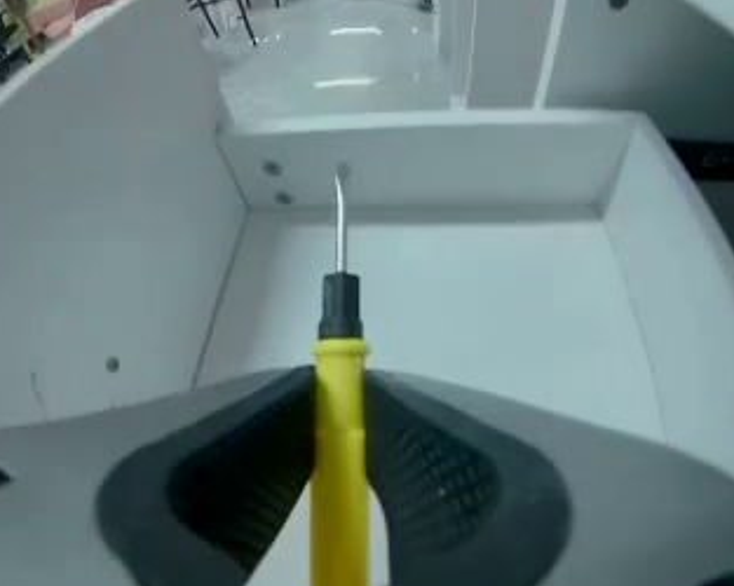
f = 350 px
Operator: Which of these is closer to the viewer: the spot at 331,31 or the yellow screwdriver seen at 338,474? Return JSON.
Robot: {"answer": "yellow screwdriver seen at 338,474"}
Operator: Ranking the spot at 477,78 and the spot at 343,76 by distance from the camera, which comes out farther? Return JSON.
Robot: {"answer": "spot at 343,76"}
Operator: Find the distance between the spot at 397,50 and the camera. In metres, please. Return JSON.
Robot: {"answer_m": 1.5}
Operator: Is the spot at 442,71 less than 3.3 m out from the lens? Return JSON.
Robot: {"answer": true}
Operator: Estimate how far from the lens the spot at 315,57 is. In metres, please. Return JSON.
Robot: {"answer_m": 1.5}
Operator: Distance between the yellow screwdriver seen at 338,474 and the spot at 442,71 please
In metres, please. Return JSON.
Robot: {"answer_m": 1.7}
